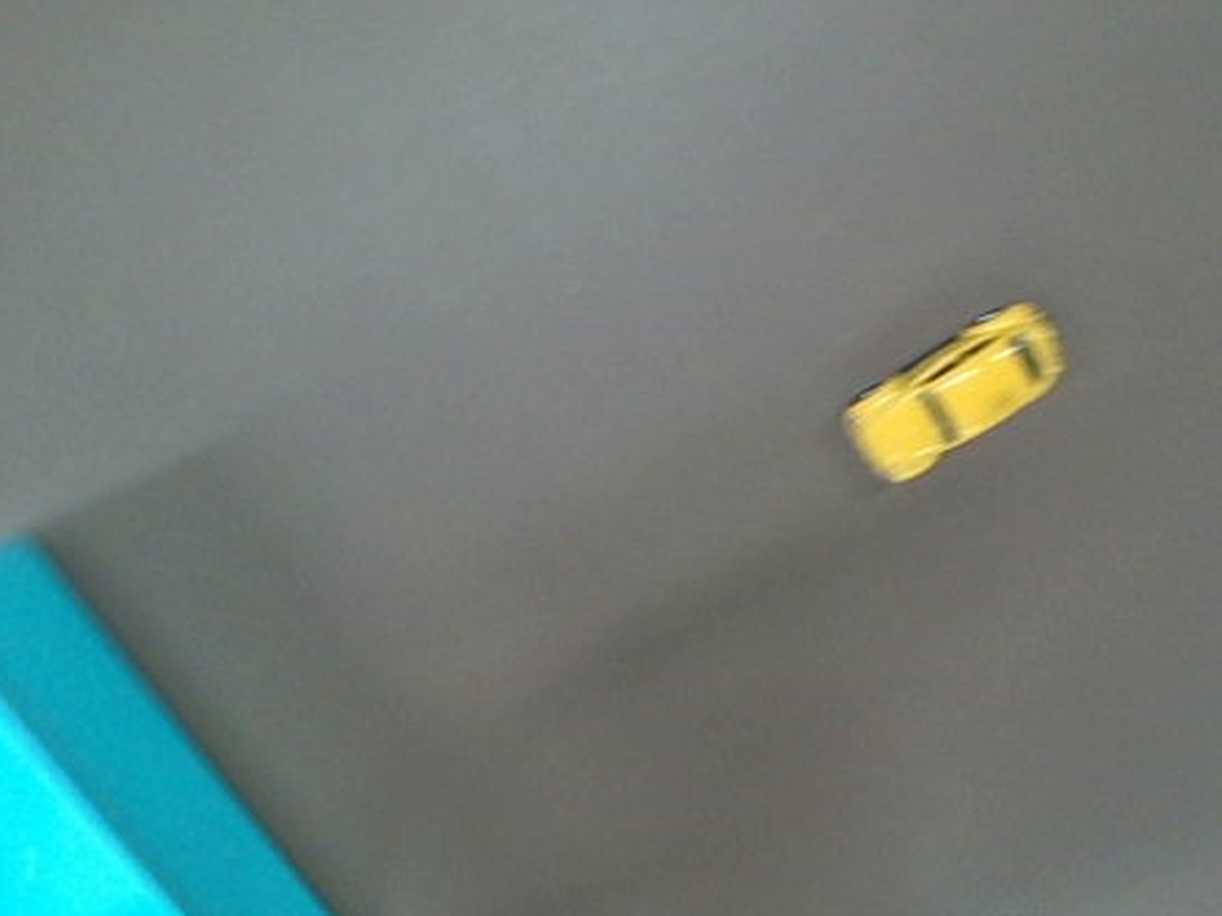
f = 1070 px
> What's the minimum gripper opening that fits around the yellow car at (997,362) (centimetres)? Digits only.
4.5
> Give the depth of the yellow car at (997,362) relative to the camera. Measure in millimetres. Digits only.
496
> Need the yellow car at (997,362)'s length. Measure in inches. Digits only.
4.4
